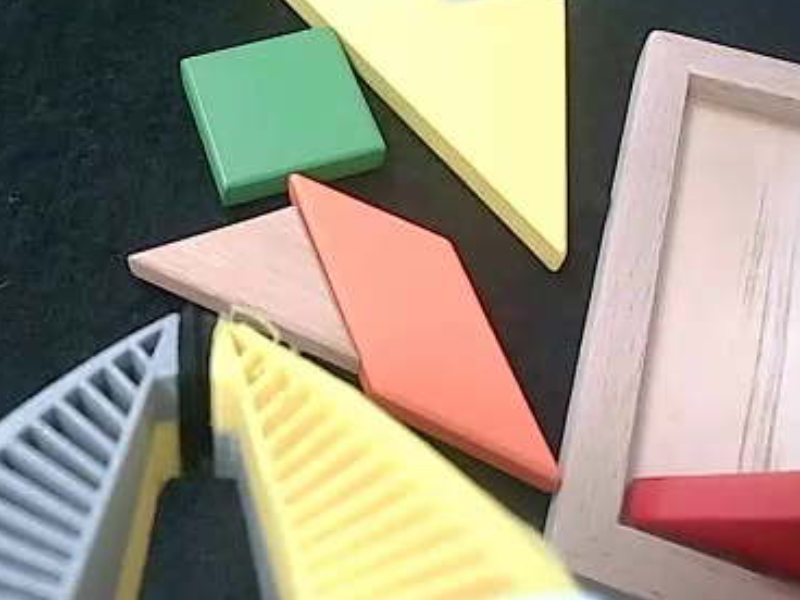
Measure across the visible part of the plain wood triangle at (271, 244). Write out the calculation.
Physical size: about 2.3 cm
Edges: (243, 311), (288, 207)
Size in the image = sqrt((288 - 243)^2 + (311 - 207)^2) = 113 px
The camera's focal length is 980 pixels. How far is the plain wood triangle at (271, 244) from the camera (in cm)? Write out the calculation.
Distance = focal length * physical size / size in the image = 980 * 2.3 / 113 = 19.9 cm
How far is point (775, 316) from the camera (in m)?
0.182
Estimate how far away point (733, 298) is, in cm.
18.4
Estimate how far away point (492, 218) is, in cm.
19.5
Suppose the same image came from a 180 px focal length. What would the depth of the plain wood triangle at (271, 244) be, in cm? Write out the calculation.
Distance = focal length * physical size / size in the image = 180 * 2.3 / 113 = 3.7 cm
